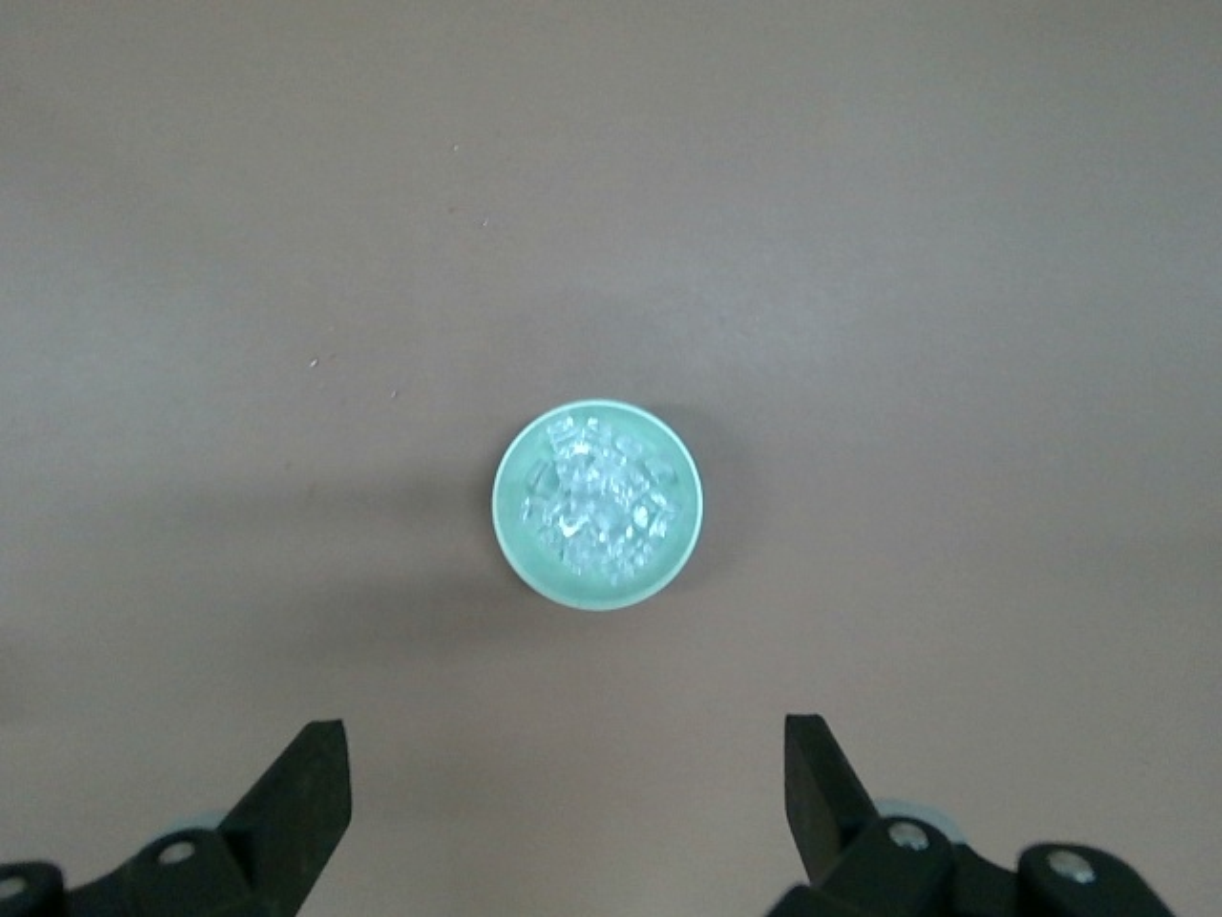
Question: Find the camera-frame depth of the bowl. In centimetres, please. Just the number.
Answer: 48.6

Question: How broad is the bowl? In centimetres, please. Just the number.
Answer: 13.7

